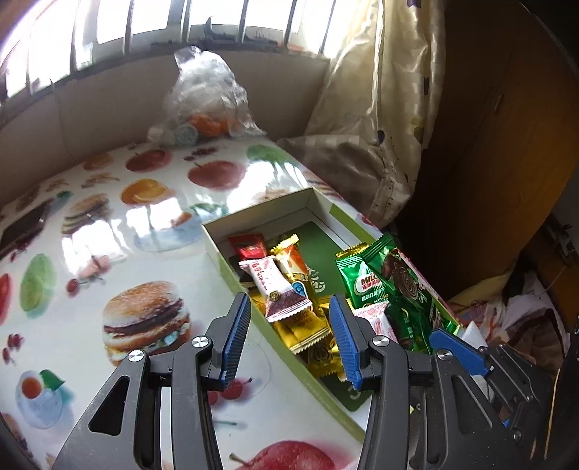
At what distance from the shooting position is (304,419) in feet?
0.433

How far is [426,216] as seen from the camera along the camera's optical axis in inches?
30.96

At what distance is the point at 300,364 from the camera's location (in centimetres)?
13.1

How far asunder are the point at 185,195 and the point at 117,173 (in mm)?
169

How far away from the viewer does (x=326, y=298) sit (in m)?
0.199

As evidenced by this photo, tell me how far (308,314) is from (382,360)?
0.092 m

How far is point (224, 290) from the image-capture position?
198 mm

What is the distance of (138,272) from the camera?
7.48 inches

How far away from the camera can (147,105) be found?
35.6cm

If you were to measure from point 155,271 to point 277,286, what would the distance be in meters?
0.131

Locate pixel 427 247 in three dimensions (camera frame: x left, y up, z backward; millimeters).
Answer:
(-587, -18, -803)

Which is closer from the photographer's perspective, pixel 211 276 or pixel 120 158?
pixel 211 276

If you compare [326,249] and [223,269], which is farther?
[326,249]

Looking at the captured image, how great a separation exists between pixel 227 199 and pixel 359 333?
0.250m

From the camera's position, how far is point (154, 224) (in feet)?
0.773

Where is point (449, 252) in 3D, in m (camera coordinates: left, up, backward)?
(-0.639, -0.038, -0.714)

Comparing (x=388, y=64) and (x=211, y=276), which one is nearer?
(x=211, y=276)
